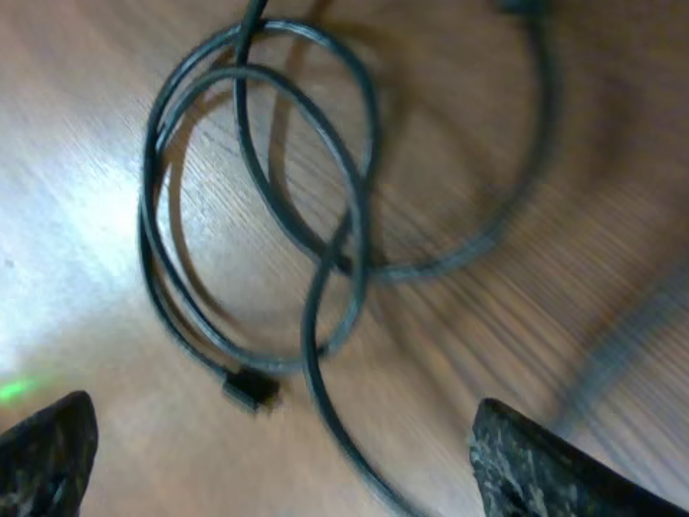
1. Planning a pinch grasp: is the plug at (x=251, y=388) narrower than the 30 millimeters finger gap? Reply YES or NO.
YES.
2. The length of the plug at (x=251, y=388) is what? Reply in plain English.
The physical length of the plug at (x=251, y=388) comes to roughly 2.4 centimeters.
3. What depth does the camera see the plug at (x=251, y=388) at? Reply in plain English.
The range from the camera to the plug at (x=251, y=388) is 21.1 centimeters.
